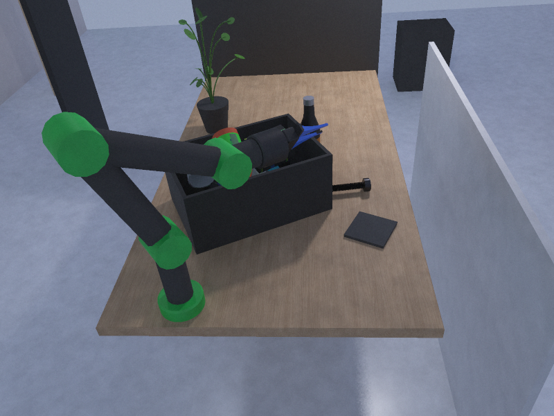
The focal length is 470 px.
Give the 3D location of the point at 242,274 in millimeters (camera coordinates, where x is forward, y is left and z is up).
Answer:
(1101, 80, -155)

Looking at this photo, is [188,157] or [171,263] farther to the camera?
[171,263]

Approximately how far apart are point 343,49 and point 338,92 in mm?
229

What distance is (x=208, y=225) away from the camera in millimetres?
1133

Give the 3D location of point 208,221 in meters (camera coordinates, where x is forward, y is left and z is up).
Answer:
(1.126, 0.164, -0.032)

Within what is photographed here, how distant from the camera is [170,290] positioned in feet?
3.19

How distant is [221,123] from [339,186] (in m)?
0.54

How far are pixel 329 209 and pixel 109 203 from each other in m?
0.63

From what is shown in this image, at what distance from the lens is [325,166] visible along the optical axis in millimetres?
1180

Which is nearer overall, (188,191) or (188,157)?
(188,157)

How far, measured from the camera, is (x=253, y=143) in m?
0.94

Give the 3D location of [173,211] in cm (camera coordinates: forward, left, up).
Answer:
(131.5, 28.7, -0.9)

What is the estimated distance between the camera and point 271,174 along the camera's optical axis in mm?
1125

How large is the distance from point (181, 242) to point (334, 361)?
113.4 cm

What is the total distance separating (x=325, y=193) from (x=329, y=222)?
78 mm

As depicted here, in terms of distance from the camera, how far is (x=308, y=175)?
1.18 m

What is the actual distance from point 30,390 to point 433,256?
1.66 metres

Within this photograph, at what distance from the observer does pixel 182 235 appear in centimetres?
89.4

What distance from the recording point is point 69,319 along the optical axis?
208.0cm

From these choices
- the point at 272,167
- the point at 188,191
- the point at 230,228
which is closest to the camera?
the point at 230,228

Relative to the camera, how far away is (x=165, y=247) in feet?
2.89

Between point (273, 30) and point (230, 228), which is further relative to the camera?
point (273, 30)

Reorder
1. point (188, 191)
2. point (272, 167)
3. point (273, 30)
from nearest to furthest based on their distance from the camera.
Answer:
point (272, 167) → point (188, 191) → point (273, 30)
